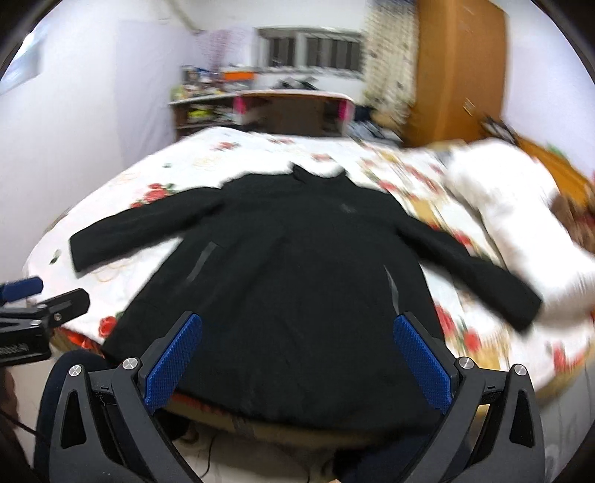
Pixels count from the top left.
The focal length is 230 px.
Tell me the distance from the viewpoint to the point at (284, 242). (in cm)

45.8 cm

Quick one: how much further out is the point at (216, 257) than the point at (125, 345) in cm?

16.5 cm

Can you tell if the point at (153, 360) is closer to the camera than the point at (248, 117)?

Yes

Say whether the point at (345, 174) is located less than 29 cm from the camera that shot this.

No

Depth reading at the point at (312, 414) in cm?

22.0 cm

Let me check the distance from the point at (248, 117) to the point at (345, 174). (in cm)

132.7 cm

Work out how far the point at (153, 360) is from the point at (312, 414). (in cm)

23.0 cm

